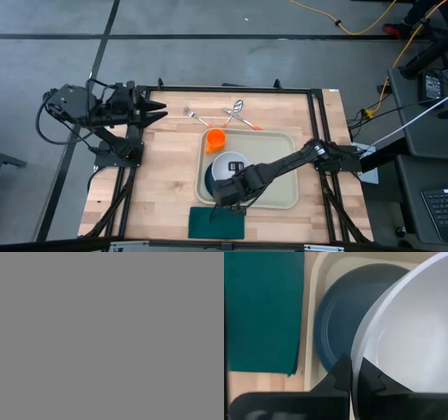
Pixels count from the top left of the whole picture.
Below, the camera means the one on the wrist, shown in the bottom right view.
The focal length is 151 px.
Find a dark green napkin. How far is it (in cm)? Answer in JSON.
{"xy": [259, 308], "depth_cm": 23.2}
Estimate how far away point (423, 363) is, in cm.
13.2
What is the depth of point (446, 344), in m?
0.128
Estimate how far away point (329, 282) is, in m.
0.237
